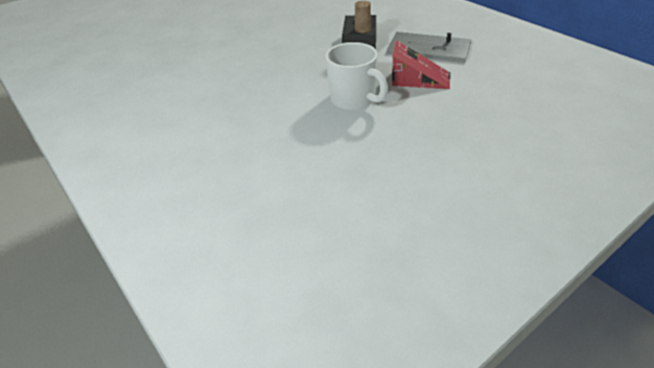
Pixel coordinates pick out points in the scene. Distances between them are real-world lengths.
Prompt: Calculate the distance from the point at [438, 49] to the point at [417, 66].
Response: 11.6 cm

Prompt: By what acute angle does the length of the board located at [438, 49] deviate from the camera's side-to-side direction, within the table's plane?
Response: 19 deg

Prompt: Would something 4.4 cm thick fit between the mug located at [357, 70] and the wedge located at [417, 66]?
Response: No

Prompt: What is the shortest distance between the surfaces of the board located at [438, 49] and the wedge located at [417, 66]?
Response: 3.7 cm

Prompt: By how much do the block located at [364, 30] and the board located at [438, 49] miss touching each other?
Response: 1.8 cm

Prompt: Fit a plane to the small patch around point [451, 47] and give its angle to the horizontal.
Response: 0 deg

